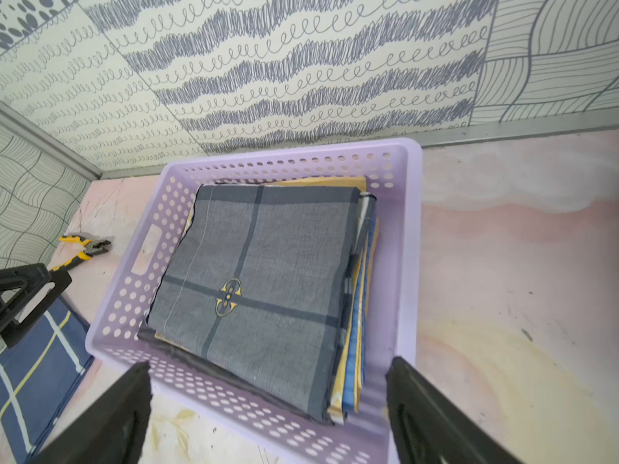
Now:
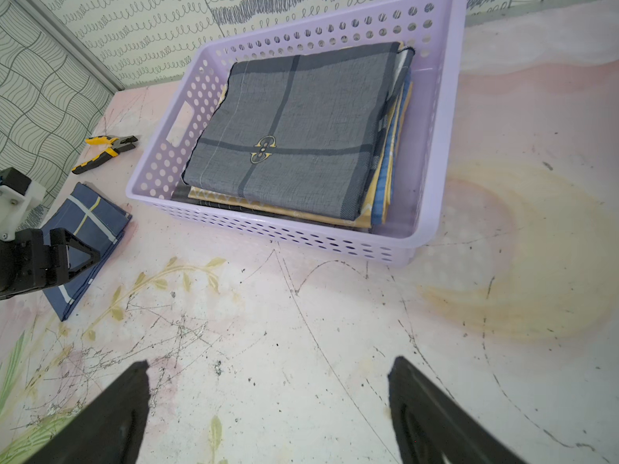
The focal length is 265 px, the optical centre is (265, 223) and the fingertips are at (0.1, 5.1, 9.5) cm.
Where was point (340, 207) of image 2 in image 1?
[306, 403]
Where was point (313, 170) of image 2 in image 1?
[279, 336]
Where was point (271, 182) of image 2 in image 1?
[235, 350]
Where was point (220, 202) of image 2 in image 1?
[186, 359]
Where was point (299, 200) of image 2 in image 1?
[264, 382]
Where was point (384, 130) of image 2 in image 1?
[350, 294]
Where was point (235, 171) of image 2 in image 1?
[200, 324]
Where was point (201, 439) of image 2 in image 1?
out of view
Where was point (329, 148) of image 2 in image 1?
[295, 308]
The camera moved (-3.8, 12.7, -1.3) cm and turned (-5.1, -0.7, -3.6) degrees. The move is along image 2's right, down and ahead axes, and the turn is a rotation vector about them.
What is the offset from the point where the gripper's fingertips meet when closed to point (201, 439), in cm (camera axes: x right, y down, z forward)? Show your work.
In image 1: out of view, so can't triangulate
Estimated depth ≈ 26.4 cm
Right of the camera ≈ -6.4 cm
Down from the camera ≈ 20.0 cm
From the fingertips = (right, down, depth) − fingertips = (-6.4, 20.0, 26.4) − (0.1, 5.1, 9.5) = (-6.5, 14.9, 16.9) cm
Between the fingers? no
